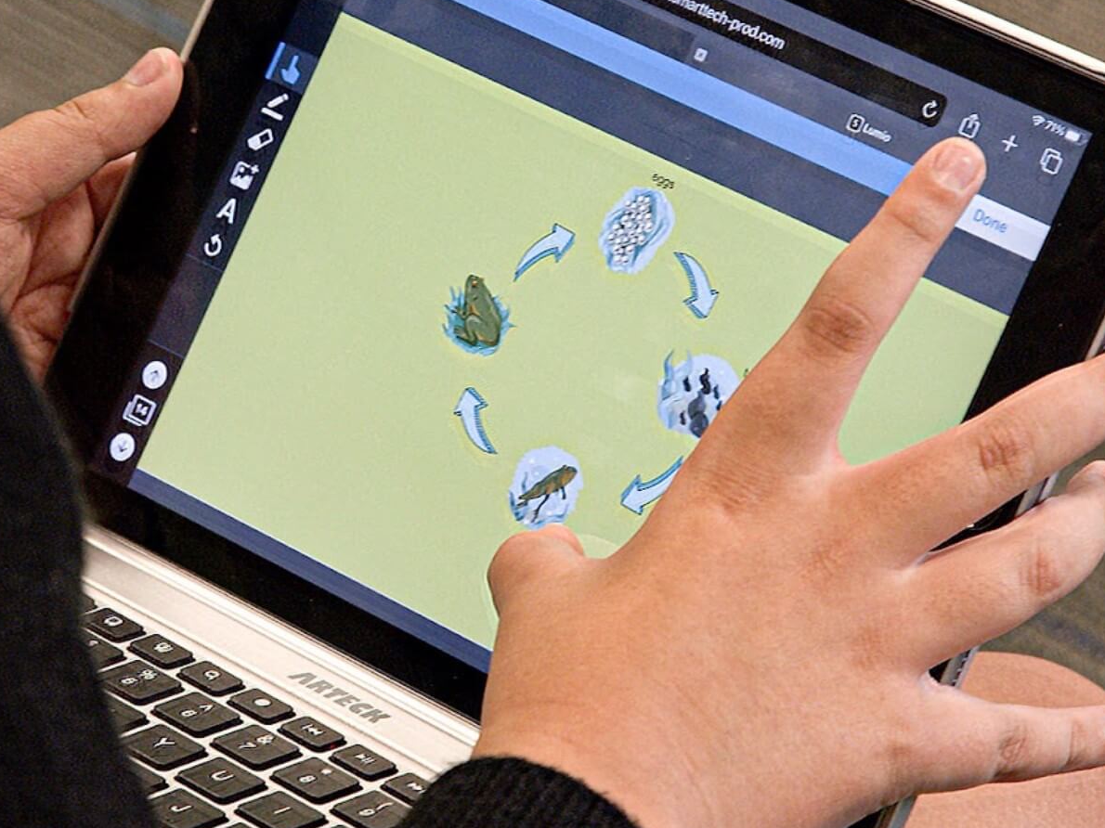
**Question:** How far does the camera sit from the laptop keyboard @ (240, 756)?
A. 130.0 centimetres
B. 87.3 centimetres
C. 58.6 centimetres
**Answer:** C

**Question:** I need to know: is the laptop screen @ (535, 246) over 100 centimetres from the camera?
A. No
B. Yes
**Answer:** A

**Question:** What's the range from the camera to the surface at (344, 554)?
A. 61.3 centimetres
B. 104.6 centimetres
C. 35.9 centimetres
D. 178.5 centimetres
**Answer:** A

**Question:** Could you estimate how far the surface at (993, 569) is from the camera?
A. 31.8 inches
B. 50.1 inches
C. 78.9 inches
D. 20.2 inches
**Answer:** D

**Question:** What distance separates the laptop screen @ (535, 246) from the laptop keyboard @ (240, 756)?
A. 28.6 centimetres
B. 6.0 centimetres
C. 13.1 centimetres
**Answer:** C

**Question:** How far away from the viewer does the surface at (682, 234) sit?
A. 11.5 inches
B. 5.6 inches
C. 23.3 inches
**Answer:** C

